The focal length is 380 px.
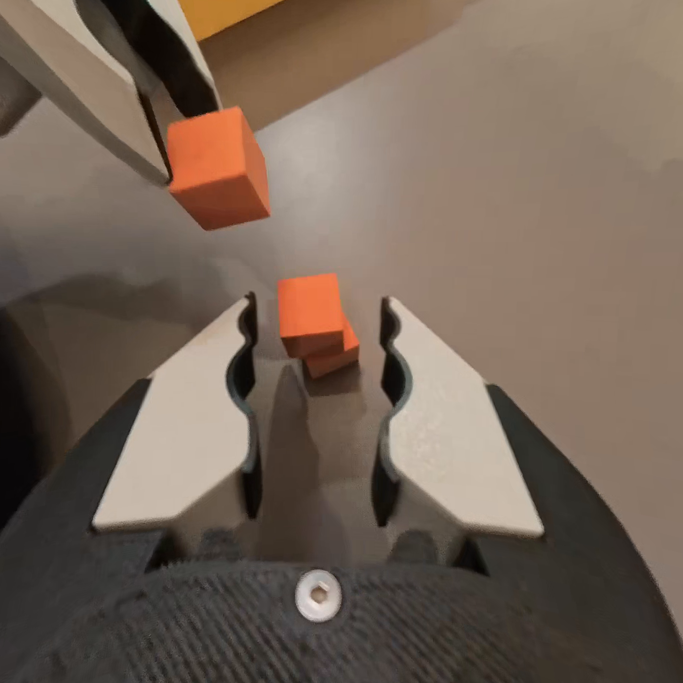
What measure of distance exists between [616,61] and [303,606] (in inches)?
13.87

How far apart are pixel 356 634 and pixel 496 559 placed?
2.5 centimetres

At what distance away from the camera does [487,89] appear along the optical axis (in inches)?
9.94

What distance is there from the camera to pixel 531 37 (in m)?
0.27

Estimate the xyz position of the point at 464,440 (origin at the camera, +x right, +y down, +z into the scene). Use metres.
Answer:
(0.024, 0.020, 0.079)

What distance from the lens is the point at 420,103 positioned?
0.824ft

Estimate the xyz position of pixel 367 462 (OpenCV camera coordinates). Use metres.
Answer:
(0.011, 0.056, 0.179)

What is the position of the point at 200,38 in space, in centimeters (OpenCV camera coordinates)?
(-10.8, -22.8, 27.5)

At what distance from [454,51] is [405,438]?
11.69 inches

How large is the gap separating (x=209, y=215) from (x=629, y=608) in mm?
137

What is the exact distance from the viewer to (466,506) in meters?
0.07

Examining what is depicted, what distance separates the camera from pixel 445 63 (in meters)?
0.26

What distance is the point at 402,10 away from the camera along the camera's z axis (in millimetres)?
282

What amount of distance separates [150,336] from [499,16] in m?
0.33

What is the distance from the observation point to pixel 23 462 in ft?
0.57

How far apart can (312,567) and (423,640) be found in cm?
1.6

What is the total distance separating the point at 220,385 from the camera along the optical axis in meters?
0.09

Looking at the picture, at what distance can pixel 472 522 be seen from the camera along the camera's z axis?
6.4 centimetres
